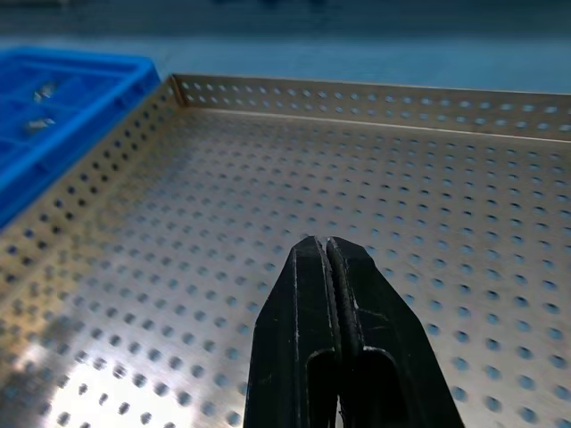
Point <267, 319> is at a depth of 7 centimetres.
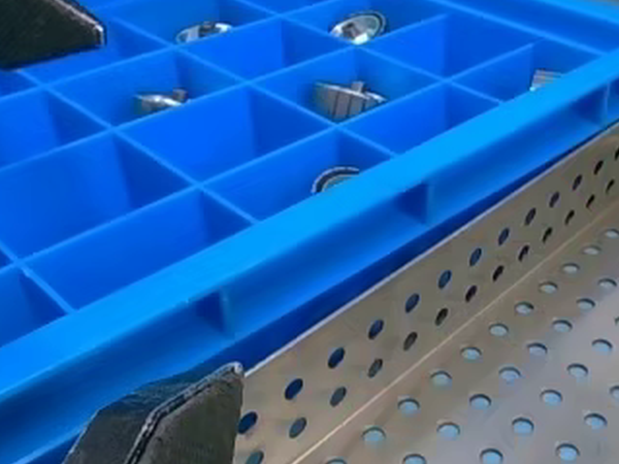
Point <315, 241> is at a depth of 19 centimetres.
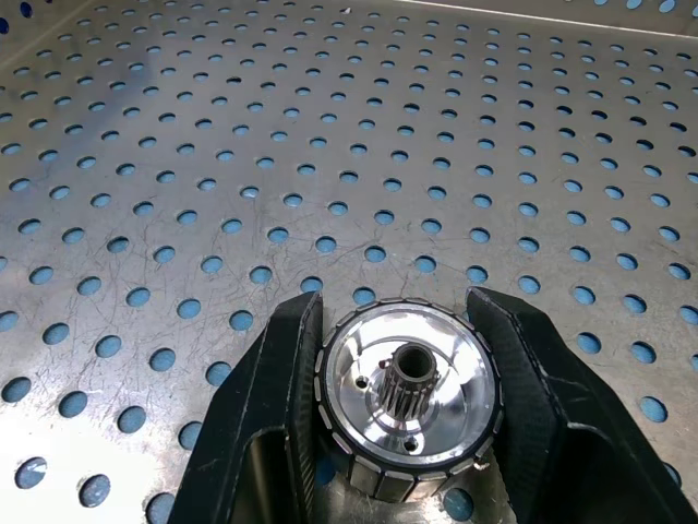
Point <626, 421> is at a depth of 6 centimetres.
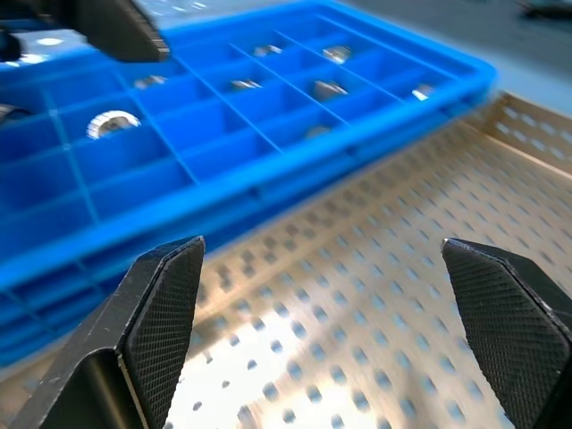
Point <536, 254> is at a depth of 21 centimetres.
